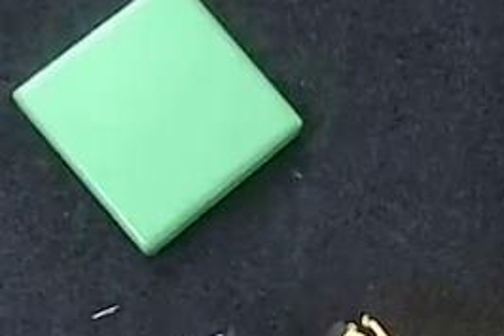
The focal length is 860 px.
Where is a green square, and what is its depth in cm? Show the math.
Position in the image: (156, 111)
Edge pixels: (91, 32), (227, 192)
Size in pixels = sqrt((227 - 91)^2 + (192 - 32)^2) = 210 px
Real size ≈ 3.4 cm
Depth = focal length * real size / size in pixels = 860 * 3.4 / 210 = 13.9 cm
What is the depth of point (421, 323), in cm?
14.7
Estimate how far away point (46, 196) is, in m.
0.144
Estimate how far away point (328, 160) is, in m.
0.149
